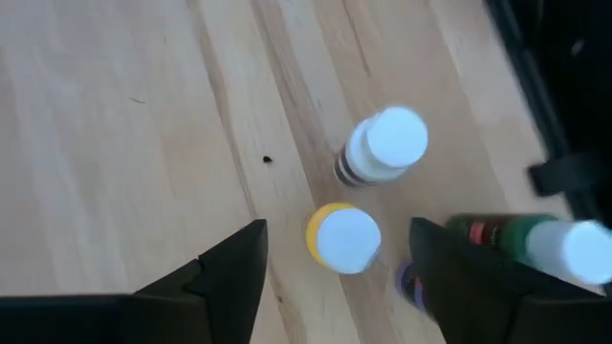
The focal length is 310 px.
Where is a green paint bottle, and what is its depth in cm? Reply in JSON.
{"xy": [531, 238], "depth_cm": 14.6}
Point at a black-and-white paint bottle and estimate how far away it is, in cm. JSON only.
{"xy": [377, 148], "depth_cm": 12.9}
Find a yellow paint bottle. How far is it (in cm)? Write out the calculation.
Pixel: (341, 237)
Edges: (327, 267), (356, 208)
Apparent span = √((356 − 327)² + (267 − 208)²) = 66 px
Actual span ≈ 2.7 cm
Distance = focal length × actual span ÷ apparent span = 310 × 2.7 ÷ 66 = 12.7 cm
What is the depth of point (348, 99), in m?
0.24
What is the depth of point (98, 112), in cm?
22.3
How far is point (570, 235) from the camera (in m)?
0.13
